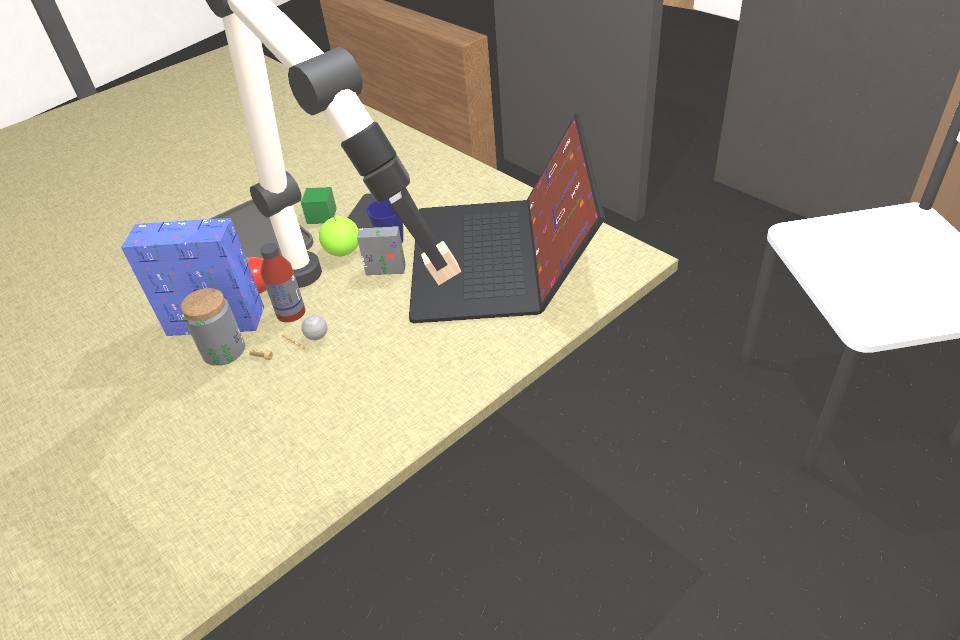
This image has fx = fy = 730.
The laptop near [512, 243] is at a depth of 1.43 m.
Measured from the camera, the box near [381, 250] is 1.37 m away.
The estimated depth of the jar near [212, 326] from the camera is 1.20 m.
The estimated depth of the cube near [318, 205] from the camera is 1.52 m.
